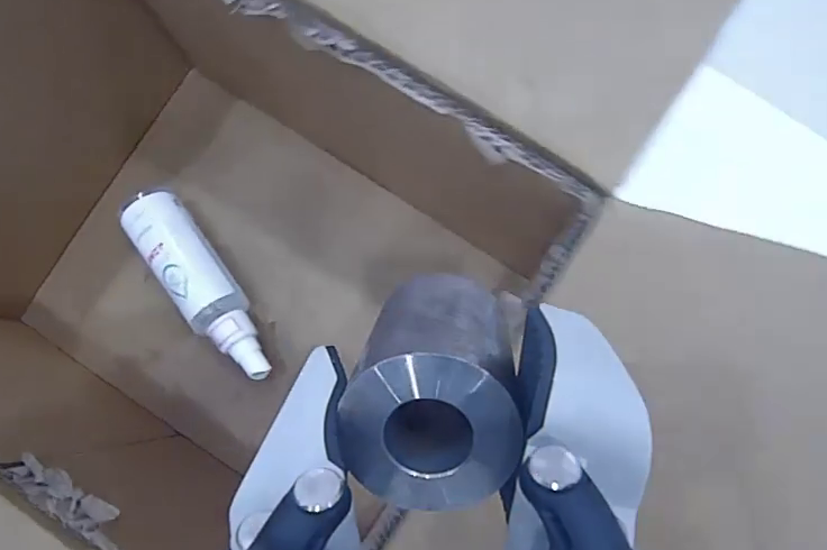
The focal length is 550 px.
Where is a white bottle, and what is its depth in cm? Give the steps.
Pixel: (155, 221)
Endpoints: (138, 196), (263, 377)
Span in pixels = sqrt((263 - 138)**2 + (377 - 196)**2) = 220 px
Actual span ~ 13.6 cm
Distance = focal length * actual span / span in pixels = 550 * 13.6 / 220 = 34.0 cm
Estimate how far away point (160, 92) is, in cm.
36.6
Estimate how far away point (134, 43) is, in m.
0.33
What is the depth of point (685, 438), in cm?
16.5
